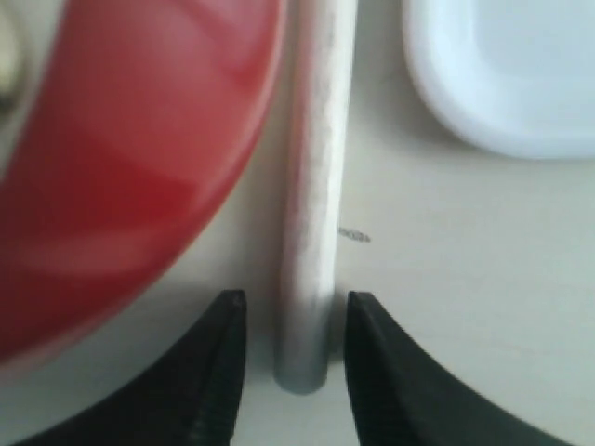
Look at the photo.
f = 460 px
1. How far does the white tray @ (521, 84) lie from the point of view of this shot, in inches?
4.5
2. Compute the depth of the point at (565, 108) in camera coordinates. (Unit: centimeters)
11.3
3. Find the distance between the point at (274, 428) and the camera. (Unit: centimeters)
12.7
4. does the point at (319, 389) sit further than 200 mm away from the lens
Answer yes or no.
No
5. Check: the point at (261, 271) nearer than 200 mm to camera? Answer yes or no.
Yes
